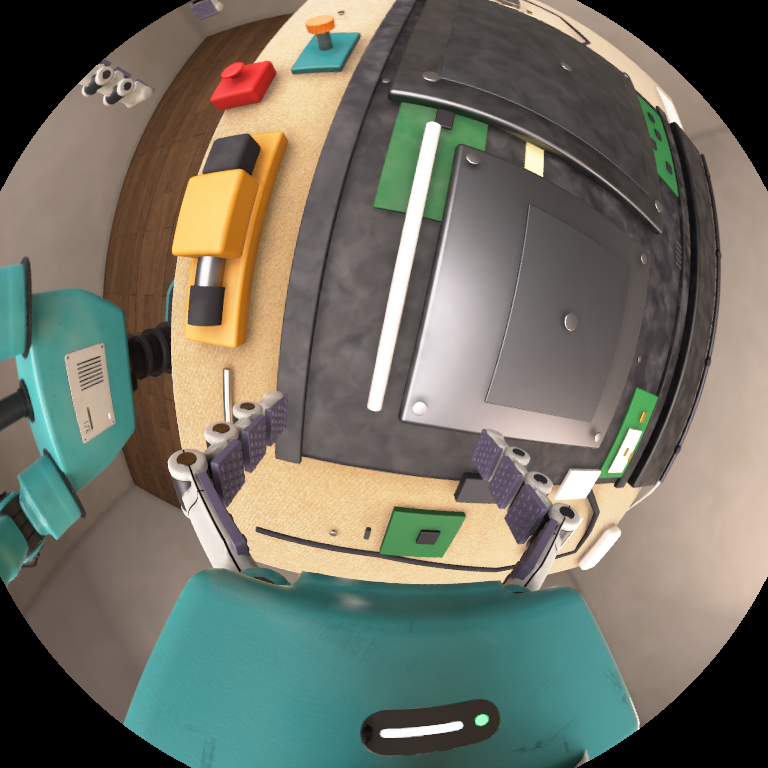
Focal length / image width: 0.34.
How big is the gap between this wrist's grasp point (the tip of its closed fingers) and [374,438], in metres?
0.205

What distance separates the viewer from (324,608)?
2.9 centimetres

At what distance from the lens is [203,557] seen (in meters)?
1.181

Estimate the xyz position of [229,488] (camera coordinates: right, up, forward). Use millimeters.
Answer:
(-59, -40, 81)

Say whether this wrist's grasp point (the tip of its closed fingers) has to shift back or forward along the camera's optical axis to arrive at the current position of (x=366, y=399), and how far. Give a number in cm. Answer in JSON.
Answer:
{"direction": "forward", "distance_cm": 18.1}

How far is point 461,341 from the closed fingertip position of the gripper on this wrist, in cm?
18.0

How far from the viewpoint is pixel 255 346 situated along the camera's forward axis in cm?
33.9

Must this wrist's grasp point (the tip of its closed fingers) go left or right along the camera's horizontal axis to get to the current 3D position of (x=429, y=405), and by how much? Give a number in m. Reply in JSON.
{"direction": "right", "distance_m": 0.054}

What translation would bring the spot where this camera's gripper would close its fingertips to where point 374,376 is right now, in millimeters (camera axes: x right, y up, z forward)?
(-12, 35, 156)

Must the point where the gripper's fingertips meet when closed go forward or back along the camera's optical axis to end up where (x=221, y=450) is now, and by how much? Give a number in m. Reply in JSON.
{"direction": "back", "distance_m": 0.066}

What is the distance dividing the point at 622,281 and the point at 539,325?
186 mm

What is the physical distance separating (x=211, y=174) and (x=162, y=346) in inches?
21.19

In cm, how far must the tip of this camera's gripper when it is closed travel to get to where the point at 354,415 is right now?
19.2

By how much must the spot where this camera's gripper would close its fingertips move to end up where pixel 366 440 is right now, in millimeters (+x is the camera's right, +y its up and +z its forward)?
(-24, -51, 200)

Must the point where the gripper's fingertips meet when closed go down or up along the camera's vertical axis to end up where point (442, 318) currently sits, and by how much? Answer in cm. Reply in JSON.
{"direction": "up", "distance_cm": 9.9}

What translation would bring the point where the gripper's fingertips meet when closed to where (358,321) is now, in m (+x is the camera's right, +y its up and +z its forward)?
(-0.031, 0.100, 0.150)

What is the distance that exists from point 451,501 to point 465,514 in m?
0.053

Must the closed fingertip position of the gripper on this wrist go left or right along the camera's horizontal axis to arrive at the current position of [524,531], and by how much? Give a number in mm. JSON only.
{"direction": "right", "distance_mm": 59}

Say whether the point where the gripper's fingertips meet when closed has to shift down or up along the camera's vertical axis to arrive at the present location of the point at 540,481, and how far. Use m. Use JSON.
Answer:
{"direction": "down", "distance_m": 0.018}

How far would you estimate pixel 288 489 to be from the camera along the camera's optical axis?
16.47 inches
